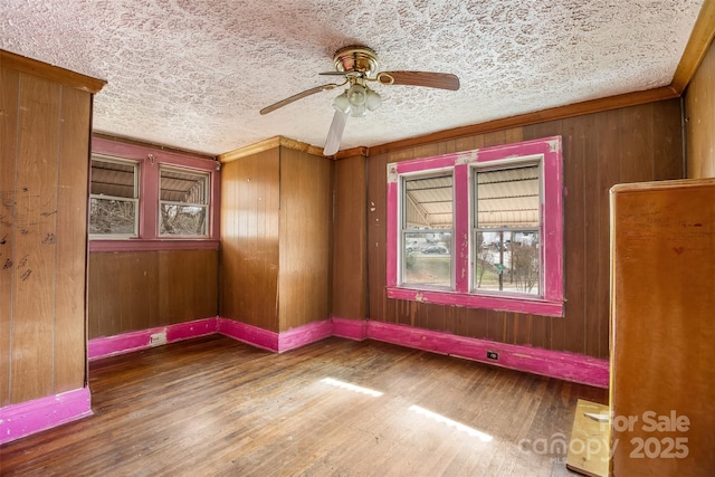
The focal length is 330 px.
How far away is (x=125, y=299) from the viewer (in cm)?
406

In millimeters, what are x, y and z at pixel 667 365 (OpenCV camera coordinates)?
(1228, 504, 1324)

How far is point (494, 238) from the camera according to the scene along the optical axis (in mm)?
3734

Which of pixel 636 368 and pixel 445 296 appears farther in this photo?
pixel 445 296

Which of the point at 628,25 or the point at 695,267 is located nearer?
the point at 695,267

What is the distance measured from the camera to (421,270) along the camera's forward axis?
432 cm

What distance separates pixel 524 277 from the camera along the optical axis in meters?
3.58

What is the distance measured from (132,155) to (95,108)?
1.05 m

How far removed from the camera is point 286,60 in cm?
231

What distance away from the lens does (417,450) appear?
2143mm

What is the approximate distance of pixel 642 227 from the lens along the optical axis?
1.39 metres

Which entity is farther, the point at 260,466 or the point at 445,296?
the point at 445,296

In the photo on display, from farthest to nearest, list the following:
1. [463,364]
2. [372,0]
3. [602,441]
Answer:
[463,364] > [602,441] > [372,0]

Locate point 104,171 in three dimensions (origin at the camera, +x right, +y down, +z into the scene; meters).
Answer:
(-3.04, -0.81, 4.02)

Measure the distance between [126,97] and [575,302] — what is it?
449 centimetres

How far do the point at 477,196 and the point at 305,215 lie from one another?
2178 mm

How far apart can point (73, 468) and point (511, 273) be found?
12.7ft

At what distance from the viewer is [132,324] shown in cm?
411

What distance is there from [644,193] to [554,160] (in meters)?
2.12

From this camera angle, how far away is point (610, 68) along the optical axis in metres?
2.47

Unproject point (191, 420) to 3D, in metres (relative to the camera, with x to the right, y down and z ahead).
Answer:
(-1.24, 1.36, 2.50)

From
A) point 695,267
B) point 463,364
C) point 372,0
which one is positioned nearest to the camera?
point 695,267

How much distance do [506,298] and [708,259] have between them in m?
2.33
